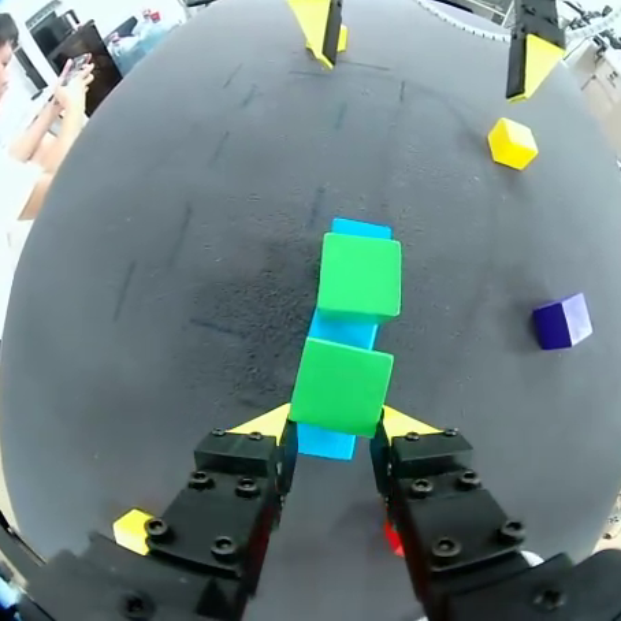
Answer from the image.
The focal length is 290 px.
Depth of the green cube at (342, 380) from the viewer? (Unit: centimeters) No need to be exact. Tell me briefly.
The camera is 9 cm from the green cube at (342, 380).
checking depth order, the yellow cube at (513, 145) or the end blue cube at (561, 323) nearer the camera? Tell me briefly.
the end blue cube
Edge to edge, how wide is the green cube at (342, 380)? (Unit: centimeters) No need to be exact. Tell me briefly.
Maybe 3 cm.
